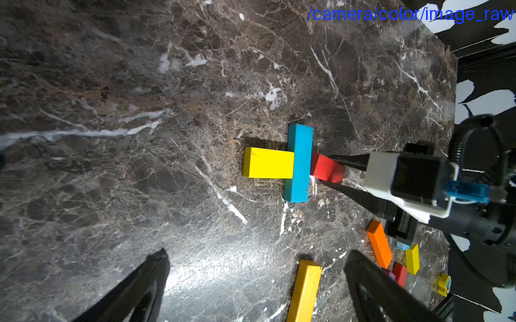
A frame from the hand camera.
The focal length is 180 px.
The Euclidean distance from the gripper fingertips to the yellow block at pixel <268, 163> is 0.113 m.
